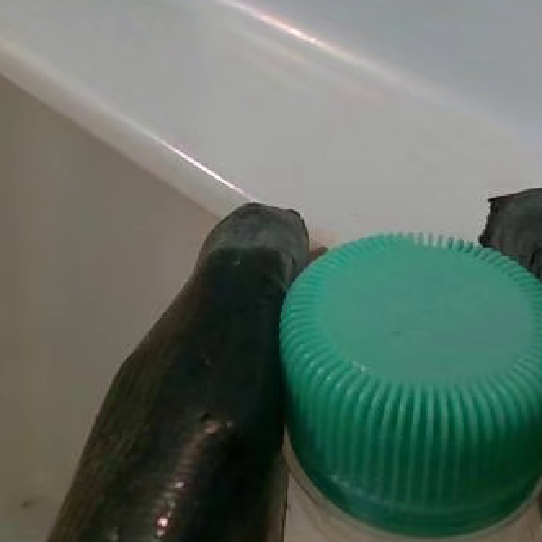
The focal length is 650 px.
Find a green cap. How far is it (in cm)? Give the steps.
Position in the image: (428, 351)
Endpoints: (425, 237), (425, 534)
Apparent span = 534 - 237 = 297 px
True span: about 3.2 cm
Distance from the camera = focal length * true span / apparent span = 650 * 3.2 / 297 = 7.0 cm
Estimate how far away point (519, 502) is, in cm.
6.6
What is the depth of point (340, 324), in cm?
6.7
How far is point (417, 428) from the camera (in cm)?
5.9
